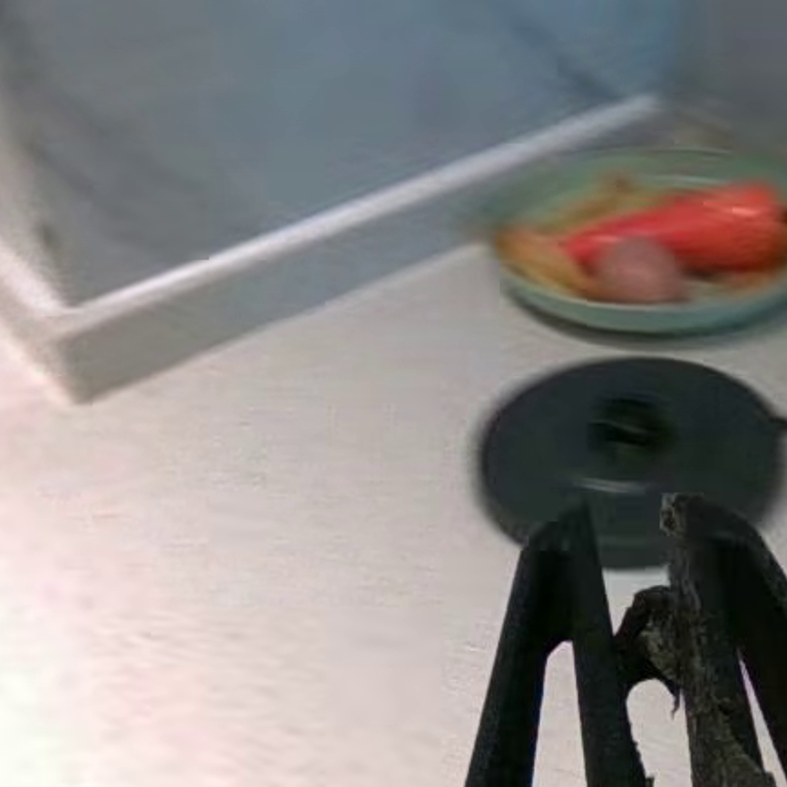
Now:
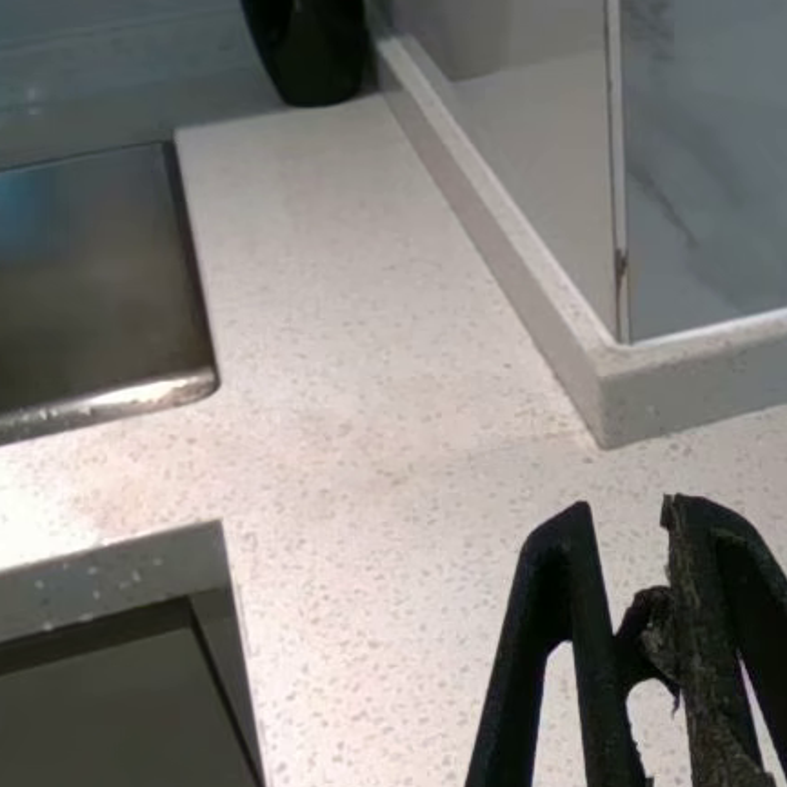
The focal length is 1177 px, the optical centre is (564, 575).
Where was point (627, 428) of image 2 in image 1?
[94, 381]
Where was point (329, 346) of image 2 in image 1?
out of view
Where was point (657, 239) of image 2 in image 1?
[74, 209]
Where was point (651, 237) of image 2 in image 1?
[72, 211]
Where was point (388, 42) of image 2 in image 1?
out of view
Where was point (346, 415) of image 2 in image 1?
out of view
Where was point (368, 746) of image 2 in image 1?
out of view
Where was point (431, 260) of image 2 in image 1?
out of view
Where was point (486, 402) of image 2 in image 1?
out of view
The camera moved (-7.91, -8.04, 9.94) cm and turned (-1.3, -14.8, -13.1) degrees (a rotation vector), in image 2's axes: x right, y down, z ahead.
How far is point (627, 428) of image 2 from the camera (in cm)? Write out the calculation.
Same point in image 1: (94, 381)
Lens distortion: small
Without the rotation = (94, 381) rotated by (1.3, 14.8, 13.1) degrees = (471, 303)
Parallax in x = 471 - 627 = -156 px
Pixels from centre = 471 - 564 = -93 px
Depth = (focal length * move right - pixels from centre * move ahead) / parallax = (1177 * (-7.91) - (-93) * 9.94) / (-156) = (-9310.07 - (-924.42)) / (-156) = -8385.65 / (-156) = 53.8 cm
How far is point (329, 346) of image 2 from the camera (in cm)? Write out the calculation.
Same point in image 1: out of view, so can't triangulate
Estimated depth ~ 62.7 cm
